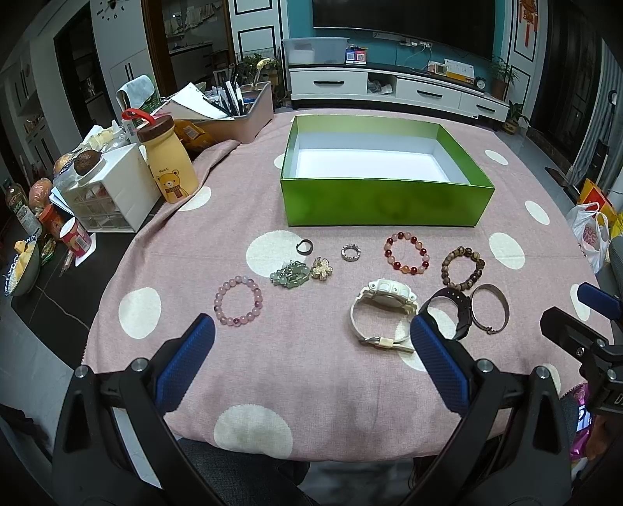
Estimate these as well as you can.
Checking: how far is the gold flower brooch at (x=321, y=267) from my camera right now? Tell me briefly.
9.9 inches.
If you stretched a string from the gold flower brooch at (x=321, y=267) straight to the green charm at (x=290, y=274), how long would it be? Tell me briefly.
It's about 1.3 inches.
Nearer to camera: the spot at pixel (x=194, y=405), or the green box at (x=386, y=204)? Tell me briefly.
The spot at pixel (x=194, y=405) is closest.
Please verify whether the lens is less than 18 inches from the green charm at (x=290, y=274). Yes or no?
Yes
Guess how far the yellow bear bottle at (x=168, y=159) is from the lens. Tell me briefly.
That's 12.0 inches.
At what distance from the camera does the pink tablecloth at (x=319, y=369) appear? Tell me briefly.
It's roughly 7.7 inches from the lens.
